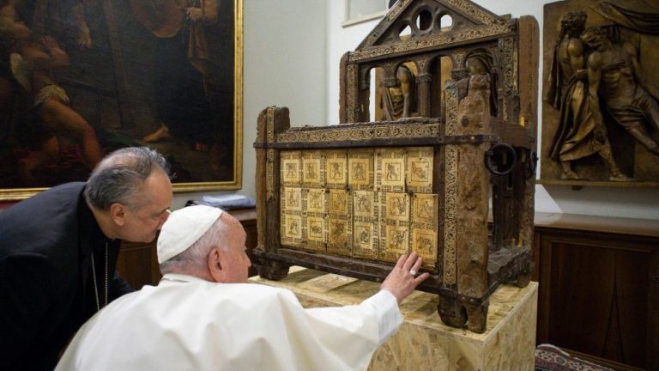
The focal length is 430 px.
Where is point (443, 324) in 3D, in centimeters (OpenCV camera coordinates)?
(50, 62, 192)

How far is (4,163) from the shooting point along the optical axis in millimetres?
3363

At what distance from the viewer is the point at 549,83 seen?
416 cm

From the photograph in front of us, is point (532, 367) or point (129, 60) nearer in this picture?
point (532, 367)

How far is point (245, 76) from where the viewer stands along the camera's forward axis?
537cm

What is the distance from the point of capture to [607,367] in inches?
128

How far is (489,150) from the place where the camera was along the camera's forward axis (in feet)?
5.90

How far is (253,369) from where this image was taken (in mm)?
1272

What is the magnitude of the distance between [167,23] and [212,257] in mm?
3829

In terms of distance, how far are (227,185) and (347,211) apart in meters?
3.22

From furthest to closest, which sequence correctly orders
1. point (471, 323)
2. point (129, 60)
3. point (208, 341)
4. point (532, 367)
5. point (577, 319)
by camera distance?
point (129, 60) > point (577, 319) > point (532, 367) > point (471, 323) > point (208, 341)

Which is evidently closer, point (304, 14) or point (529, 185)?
point (529, 185)

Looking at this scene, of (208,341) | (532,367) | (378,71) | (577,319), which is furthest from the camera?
(378,71)

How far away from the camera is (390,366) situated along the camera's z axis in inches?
81.7

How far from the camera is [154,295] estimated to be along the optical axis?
4.37 ft

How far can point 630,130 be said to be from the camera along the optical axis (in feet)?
12.4

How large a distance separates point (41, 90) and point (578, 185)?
4.82 meters

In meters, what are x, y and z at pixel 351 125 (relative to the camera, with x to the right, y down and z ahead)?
(0.11, -0.30, 2.15)

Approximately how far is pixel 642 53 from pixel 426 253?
328 centimetres

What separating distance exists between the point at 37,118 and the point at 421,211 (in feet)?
10.8

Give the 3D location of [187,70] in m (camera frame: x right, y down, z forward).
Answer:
(-1.53, -1.24, 4.68)

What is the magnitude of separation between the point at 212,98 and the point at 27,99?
1842 millimetres

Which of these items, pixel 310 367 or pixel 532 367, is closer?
pixel 310 367
